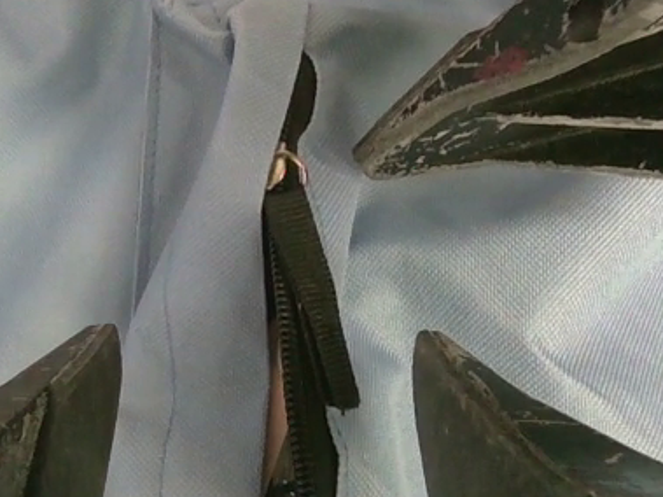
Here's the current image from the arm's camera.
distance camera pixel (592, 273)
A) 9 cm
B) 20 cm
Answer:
B
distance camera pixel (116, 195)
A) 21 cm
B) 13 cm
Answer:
A
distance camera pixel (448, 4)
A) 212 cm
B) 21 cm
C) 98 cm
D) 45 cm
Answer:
B
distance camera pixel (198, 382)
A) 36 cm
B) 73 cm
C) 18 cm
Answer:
C
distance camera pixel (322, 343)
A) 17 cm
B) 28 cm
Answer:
A
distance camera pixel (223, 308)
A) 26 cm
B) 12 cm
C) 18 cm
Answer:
C
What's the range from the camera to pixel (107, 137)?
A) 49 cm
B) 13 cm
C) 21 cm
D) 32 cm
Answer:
C
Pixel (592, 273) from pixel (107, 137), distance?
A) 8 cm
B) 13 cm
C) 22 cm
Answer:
B
